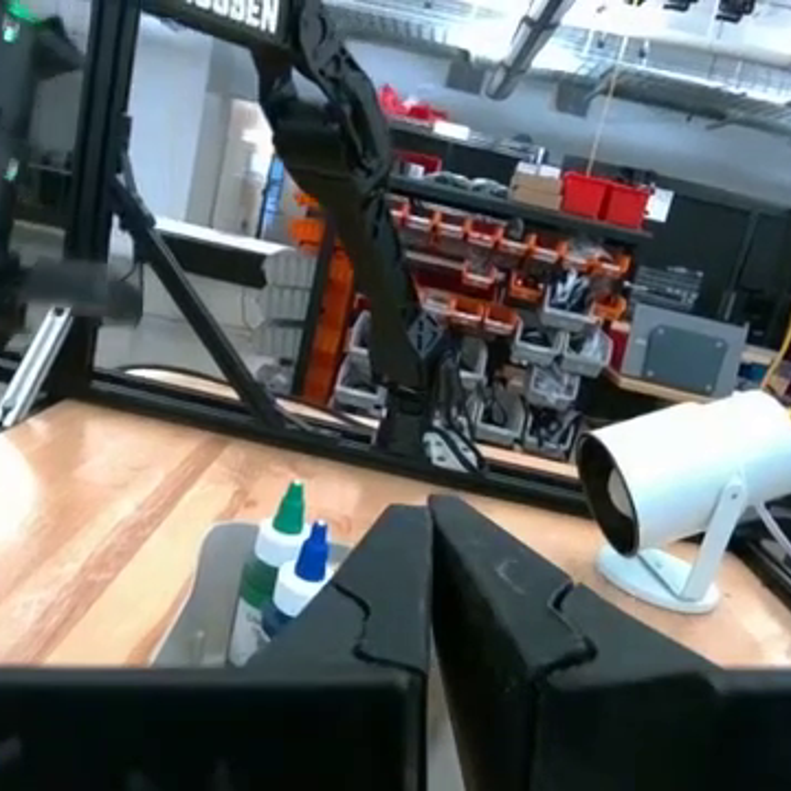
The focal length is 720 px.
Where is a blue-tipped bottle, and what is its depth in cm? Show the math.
Pixel: (293, 581)
Opposite edges: (264, 627), (328, 541)
Size in pixels = sqrt((328 - 264)^2 + (627 - 541)^2) = 107 px
Actual size ≈ 5.0 cm
Depth = focal length * actual size / size in pixels = 720 * 5.0 / 107 = 33.6 cm
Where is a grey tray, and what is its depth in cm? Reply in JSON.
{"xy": [201, 633], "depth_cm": 37.0}
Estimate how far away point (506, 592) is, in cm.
7.3
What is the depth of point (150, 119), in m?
4.553
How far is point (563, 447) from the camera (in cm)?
223.8
